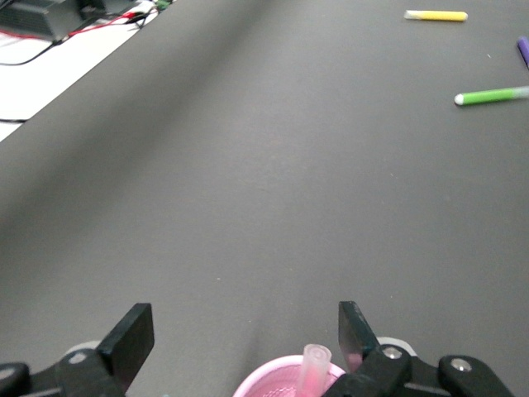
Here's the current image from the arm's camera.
camera to the pink cup @ (274, 380) distance pls
=> Somewhere near 0.246 m.
How much lateral travel brings the tool tip in line with the pink cup @ (274, 380)?
=> About 0.016 m right.
Tell me whether the pink cup @ (274, 380) is above or below the gripper axis in the wrist view, and how far.
=> Looks like 0.082 m down.
